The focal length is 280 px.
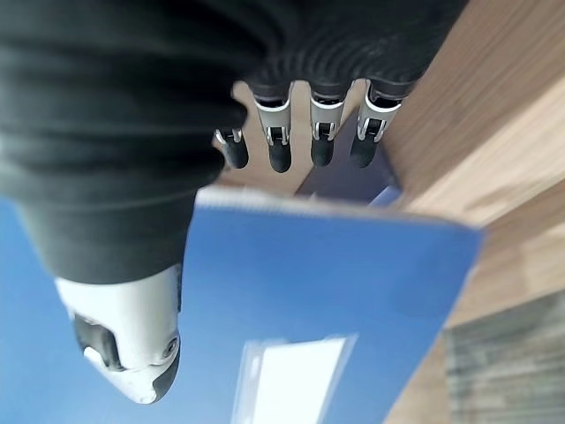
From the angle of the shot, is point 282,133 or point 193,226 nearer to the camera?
point 193,226

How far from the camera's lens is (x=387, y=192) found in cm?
46.2

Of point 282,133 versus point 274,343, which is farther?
point 274,343

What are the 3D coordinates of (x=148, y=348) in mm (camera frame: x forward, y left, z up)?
(102, 44, -45)

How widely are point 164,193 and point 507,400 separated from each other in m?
0.928

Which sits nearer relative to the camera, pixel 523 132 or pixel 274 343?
pixel 274 343

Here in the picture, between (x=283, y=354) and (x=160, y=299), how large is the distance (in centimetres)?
12.1

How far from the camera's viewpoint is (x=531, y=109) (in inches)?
12.75

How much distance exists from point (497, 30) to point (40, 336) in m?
0.593

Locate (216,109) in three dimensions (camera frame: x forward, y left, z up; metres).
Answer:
(0.061, 0.011, 0.025)

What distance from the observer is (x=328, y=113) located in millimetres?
130

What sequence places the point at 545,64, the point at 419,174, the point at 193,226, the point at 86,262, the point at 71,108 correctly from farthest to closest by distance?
the point at 419,174
the point at 545,64
the point at 193,226
the point at 86,262
the point at 71,108

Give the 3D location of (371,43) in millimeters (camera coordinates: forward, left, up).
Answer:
(64, -23, 41)

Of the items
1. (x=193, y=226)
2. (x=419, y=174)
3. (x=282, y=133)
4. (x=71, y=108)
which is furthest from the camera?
(x=419, y=174)

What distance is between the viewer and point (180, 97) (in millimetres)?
53

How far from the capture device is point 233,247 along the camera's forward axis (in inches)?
5.70

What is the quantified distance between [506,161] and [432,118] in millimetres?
147

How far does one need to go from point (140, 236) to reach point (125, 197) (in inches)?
0.54

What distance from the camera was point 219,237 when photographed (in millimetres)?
141

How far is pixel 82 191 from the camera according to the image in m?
0.062

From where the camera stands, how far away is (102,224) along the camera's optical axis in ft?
0.226

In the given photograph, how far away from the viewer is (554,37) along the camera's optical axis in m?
0.309

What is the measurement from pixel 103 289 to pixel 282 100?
0.091 metres
